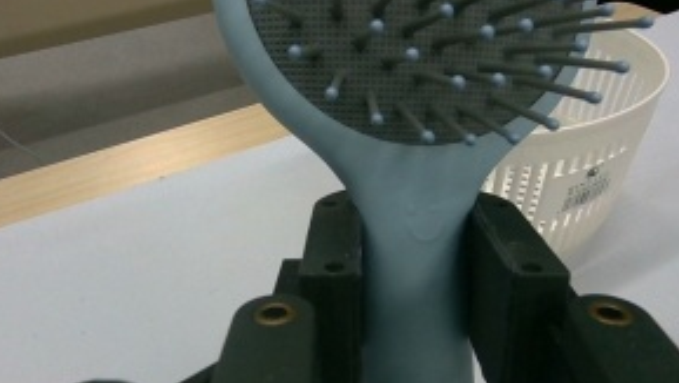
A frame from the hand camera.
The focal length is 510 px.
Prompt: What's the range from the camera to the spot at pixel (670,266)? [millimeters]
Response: 284 millimeters.

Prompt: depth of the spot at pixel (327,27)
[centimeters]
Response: 8.2 centimeters.

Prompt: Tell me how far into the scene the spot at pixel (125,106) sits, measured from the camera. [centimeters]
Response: 180.9 centimeters.

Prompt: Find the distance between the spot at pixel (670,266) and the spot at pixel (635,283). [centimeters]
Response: 2.8 centimeters.

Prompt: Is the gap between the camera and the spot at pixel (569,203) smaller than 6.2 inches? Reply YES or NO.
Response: NO.

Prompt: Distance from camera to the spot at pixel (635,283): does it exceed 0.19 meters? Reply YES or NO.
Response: YES.

